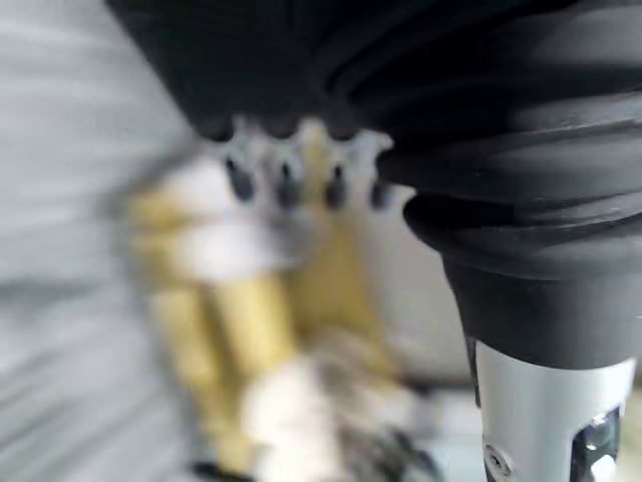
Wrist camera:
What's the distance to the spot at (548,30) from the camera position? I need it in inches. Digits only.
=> 1.9
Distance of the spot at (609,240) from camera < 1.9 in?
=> no
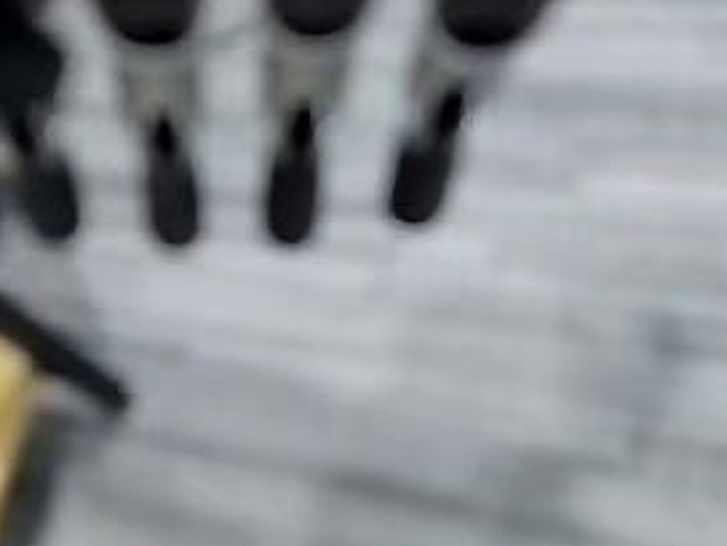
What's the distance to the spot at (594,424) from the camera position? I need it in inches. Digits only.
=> 23.9
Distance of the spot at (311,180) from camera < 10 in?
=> yes
